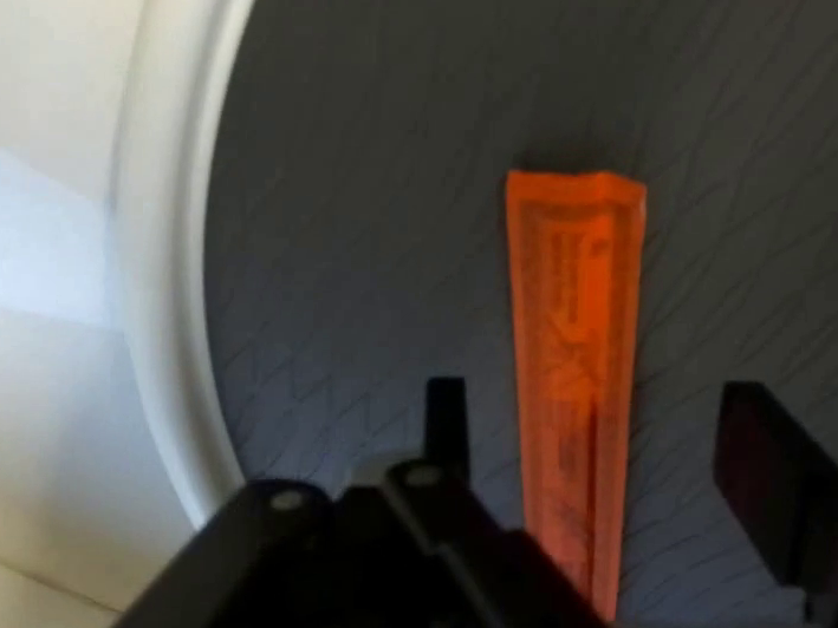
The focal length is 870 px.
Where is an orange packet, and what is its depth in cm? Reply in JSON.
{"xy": [576, 350], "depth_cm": 18.3}
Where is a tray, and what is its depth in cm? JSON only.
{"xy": [161, 266], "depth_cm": 19.4}
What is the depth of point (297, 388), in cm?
21.7
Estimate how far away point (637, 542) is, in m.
0.23
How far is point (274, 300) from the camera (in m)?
0.20
